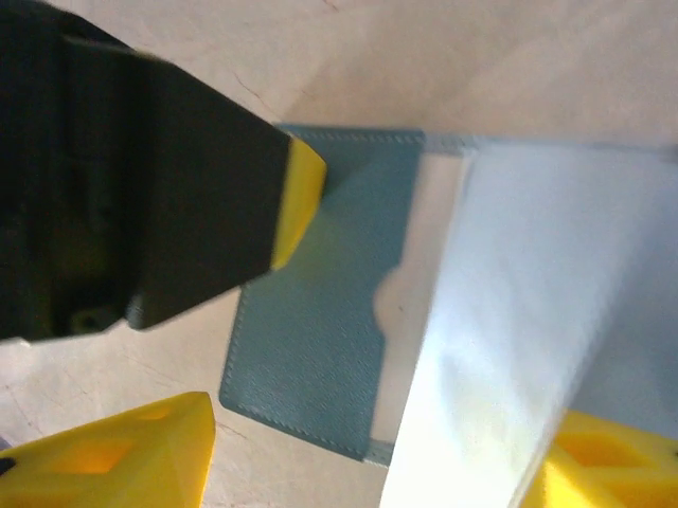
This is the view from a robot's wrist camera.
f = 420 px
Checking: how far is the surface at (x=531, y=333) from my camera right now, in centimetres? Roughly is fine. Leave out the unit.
11

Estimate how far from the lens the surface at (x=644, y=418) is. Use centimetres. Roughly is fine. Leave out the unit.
10

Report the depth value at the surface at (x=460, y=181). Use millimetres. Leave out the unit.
120

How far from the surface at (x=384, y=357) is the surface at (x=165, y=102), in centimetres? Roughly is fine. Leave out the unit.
10

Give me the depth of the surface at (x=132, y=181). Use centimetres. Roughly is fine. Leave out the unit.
8

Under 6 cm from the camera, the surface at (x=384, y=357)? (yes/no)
no

